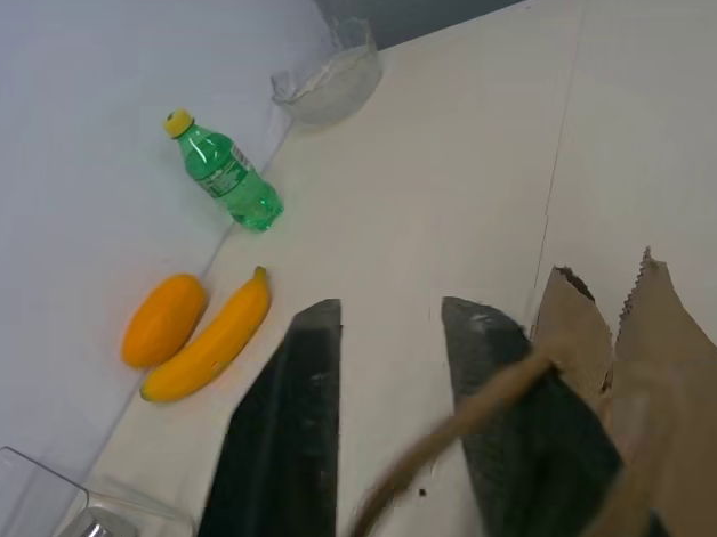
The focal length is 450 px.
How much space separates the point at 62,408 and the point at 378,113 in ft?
1.597

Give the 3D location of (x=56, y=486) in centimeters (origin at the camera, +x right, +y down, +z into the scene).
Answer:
(-29.0, 21.0, 42.4)

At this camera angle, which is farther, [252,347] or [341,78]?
[341,78]

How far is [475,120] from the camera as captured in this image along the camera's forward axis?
46.4cm

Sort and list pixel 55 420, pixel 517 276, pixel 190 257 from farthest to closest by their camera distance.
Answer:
pixel 190 257
pixel 55 420
pixel 517 276

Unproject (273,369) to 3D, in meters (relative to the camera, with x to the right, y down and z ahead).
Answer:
(-0.014, 0.017, 0.073)

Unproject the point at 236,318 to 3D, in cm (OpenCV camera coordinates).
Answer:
(-11.7, 4.9, 43.1)

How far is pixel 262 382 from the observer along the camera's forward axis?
7.2 centimetres

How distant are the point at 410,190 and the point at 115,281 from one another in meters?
0.326

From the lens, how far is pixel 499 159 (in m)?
0.412

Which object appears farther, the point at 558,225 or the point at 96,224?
the point at 96,224

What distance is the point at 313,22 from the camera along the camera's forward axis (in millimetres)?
739

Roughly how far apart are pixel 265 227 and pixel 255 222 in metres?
0.014

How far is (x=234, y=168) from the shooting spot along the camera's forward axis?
49.6 cm

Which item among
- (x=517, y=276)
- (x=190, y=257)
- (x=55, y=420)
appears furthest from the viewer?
(x=190, y=257)

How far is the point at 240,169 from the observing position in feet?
1.644

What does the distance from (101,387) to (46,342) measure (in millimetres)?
72

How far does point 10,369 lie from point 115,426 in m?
0.121

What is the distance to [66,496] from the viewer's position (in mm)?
430

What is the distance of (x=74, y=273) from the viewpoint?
447 millimetres

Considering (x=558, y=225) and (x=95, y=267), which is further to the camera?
(x=95, y=267)

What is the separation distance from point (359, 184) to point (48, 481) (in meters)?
0.430

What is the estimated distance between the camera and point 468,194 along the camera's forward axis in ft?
1.330
